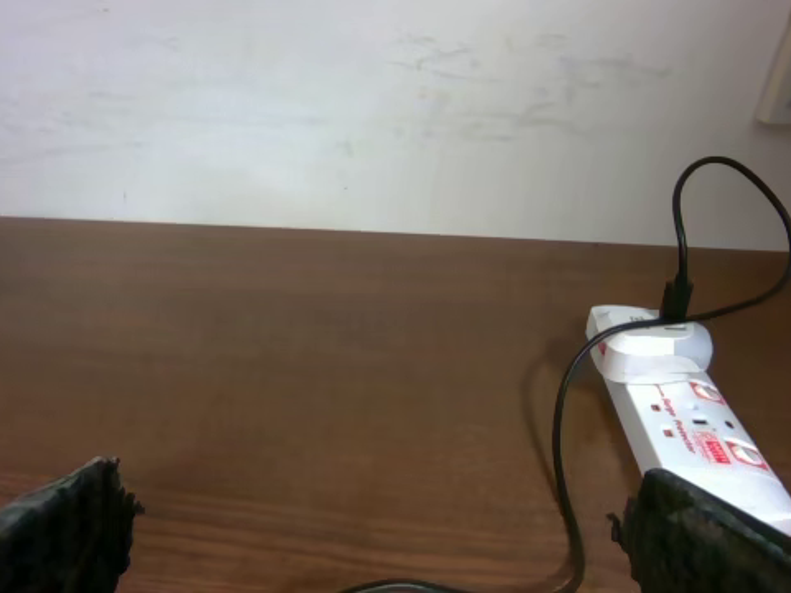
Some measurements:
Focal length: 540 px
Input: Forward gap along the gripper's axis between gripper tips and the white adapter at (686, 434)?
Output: 17.6 centimetres
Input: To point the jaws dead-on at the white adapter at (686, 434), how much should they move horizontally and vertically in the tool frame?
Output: right: 17.5 centimetres, then down: 13.0 centimetres
